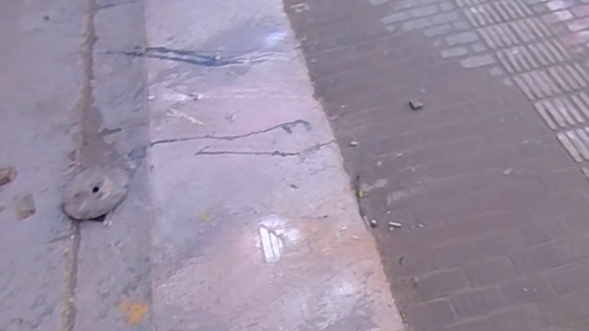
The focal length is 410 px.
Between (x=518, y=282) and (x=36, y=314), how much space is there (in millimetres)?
1791

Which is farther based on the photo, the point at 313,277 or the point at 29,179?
the point at 29,179

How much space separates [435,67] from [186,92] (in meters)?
1.31

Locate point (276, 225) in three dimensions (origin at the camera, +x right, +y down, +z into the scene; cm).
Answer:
(-7.5, 25.3, 171.4)

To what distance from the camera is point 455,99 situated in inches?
80.09

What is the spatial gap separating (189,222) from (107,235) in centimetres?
33.0

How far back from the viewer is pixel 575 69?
2.09 meters

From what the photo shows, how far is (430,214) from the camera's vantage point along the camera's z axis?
1753 mm

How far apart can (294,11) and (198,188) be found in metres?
1.38

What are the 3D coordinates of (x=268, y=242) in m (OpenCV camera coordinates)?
(-0.107, 0.314, 1.660)

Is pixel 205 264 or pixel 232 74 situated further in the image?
pixel 232 74

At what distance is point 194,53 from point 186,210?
40.49 inches

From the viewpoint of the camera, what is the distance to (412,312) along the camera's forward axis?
60.88 inches

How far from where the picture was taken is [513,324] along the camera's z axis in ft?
4.89

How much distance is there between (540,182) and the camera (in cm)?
178.9

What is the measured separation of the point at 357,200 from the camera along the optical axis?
1.82 m

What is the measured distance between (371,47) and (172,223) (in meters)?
1.43

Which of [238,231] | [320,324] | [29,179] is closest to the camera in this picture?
[320,324]

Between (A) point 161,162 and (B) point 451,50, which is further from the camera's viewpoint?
(B) point 451,50

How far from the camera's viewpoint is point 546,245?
163.8 centimetres

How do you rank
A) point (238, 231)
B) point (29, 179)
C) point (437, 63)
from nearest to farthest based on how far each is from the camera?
point (238, 231), point (29, 179), point (437, 63)

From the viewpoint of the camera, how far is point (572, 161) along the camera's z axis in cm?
182.5

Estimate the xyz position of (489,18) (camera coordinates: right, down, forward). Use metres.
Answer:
(1.103, -0.834, 2.312)
